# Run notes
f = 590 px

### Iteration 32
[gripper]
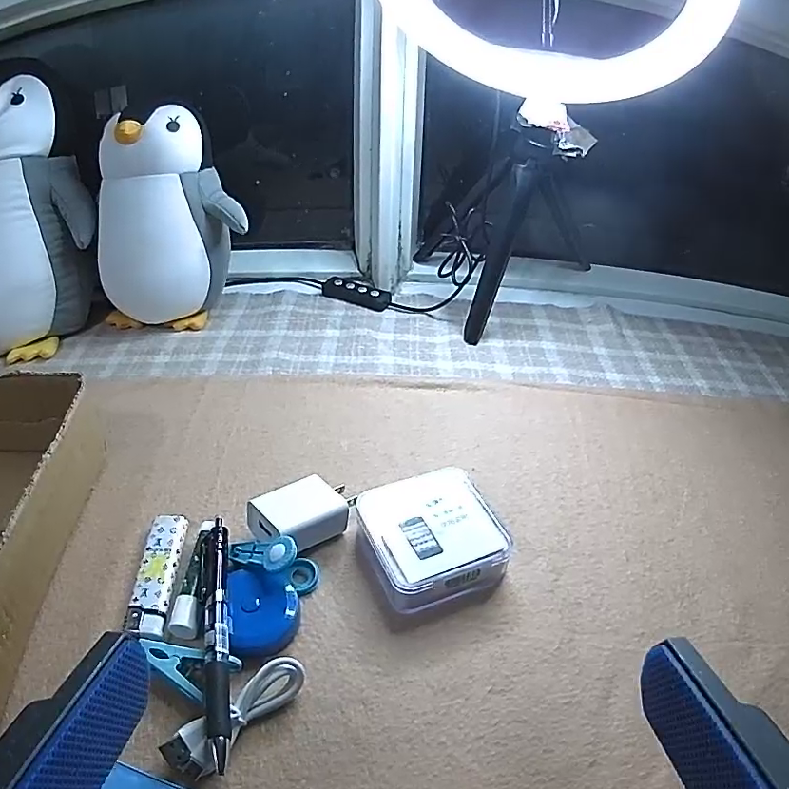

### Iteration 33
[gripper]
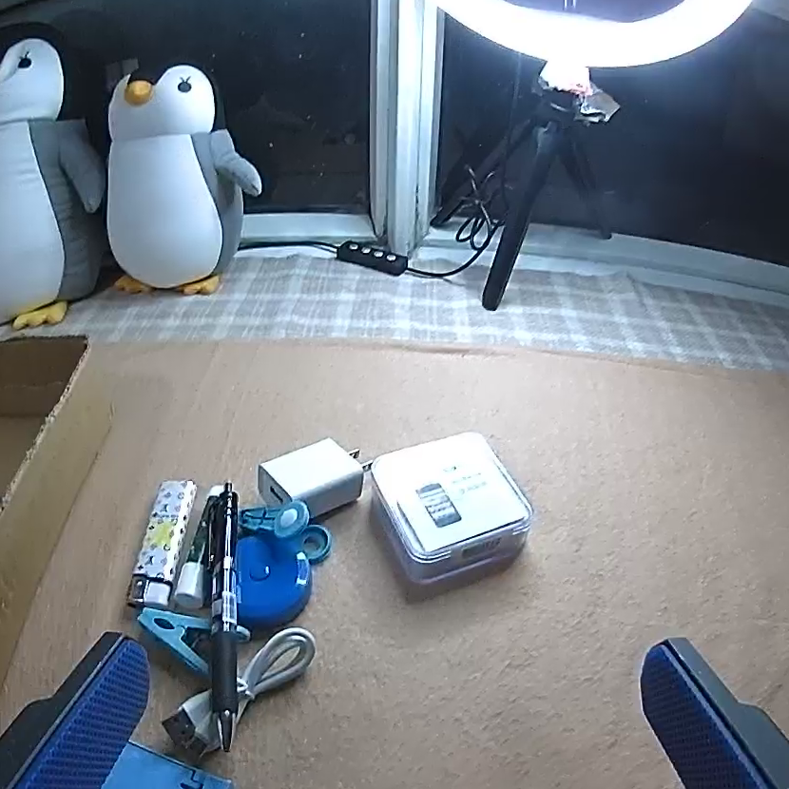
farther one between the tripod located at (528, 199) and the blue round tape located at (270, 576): the tripod
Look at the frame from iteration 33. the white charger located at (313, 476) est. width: 3.9 centimetres
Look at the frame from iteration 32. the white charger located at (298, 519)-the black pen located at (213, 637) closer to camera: the black pen
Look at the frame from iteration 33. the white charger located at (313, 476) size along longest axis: 5.8 centimetres
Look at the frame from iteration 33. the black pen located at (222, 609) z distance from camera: 25.1 centimetres
